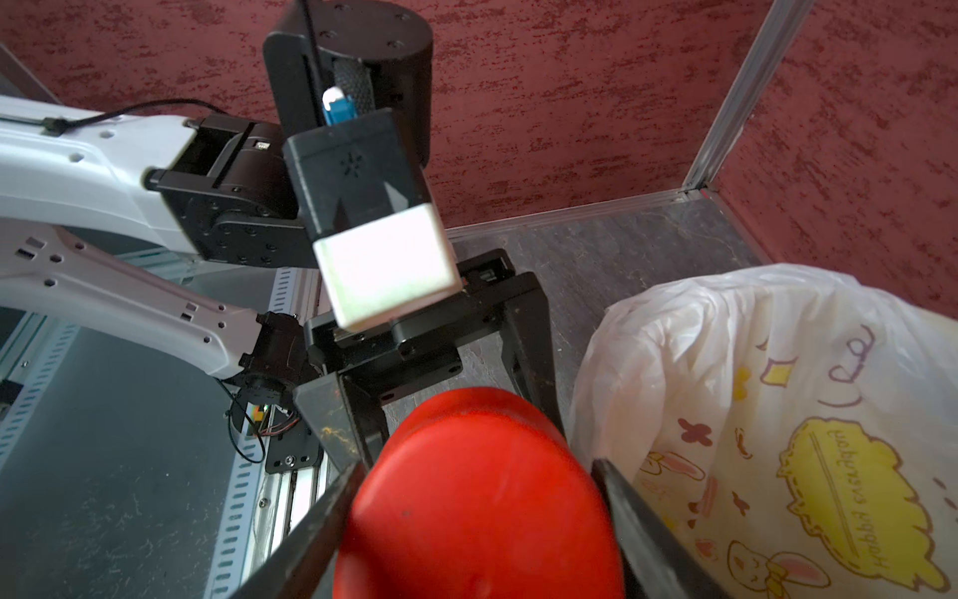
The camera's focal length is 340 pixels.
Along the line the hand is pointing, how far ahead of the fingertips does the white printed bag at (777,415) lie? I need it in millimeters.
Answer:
104 mm
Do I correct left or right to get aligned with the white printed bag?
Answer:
Right
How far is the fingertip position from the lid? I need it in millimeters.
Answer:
25 mm
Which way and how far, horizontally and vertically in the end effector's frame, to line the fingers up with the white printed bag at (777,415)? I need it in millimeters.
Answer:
200 mm to the right / 79 mm down
